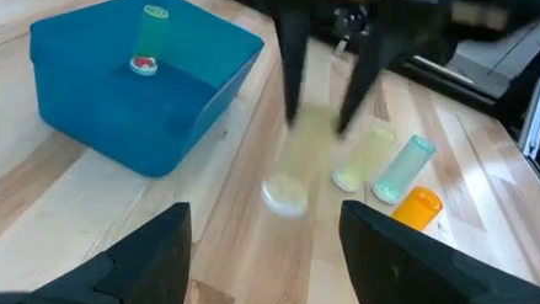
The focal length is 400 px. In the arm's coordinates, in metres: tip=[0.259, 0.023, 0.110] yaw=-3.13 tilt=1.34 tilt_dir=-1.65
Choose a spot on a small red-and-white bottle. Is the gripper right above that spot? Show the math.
Small red-and-white bottle: pixel (143, 64)
Where the gripper would land: below the picture
Gap right in the picture ≈ -0.069 m
Gap up in the picture ≈ 0.287 m
Picture right, in the arm's axes = (cos(yaw), sin(yaw)) = (cos(-3.13), sin(-3.13)) = (-1.000, -0.012)
Picture up, in the arm's axes = (-sin(yaw), cos(yaw)) = (0.012, -1.000)
Move = gap right × picture right + gap up × picture up = -0.069 × (-1.000, -0.012) + 0.287 × (0.012, -1.000) = (0.072, -0.286) m
Goal = tip + move = (0.259, 0.023) + (0.072, -0.286) = (0.331, -0.263) m
Distance to move = √(0.072² + (-0.286)²) = 0.295 m
Lined up (within 0.02 m)? 0.295 ≥ 0.02, so no
